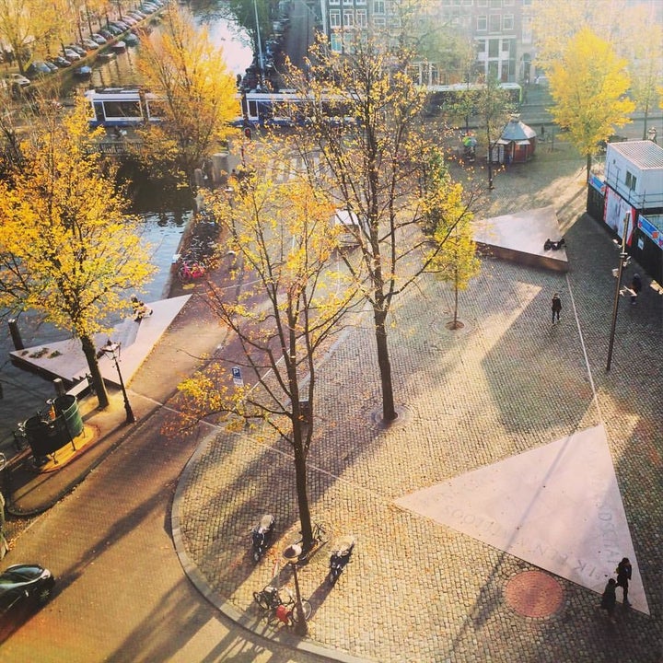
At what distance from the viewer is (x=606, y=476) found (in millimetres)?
22000

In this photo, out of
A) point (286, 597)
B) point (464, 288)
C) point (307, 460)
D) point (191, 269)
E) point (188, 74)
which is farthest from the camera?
point (188, 74)

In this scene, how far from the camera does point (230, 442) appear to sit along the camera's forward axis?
25078 mm

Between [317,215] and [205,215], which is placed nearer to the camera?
[317,215]

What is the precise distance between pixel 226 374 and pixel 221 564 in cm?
1057

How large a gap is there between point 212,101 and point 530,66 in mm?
41075

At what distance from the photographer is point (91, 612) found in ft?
62.4

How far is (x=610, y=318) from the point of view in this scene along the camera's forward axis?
3066 cm

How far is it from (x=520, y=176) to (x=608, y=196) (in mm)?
10950

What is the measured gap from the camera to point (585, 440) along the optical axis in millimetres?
23625

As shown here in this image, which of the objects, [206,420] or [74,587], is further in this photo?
[206,420]

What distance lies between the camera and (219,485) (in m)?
23.1

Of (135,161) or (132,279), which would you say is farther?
(135,161)

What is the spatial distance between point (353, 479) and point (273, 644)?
647 cm

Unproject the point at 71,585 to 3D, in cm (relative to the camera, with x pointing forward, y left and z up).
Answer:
(2000, 762, -743)

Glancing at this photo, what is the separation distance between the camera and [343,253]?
23.6 metres

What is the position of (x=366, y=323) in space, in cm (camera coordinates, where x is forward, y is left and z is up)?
(3247, -164, 37)

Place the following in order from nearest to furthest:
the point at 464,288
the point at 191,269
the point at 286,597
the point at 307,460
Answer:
the point at 286,597 < the point at 307,460 < the point at 464,288 < the point at 191,269

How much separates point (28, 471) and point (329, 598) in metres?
13.0

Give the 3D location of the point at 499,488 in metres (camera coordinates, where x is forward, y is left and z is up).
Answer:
(22.02, -5.42, -5.06)

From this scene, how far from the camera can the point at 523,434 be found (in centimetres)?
2420

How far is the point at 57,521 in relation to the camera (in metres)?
22.5

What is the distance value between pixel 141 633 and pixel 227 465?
677cm
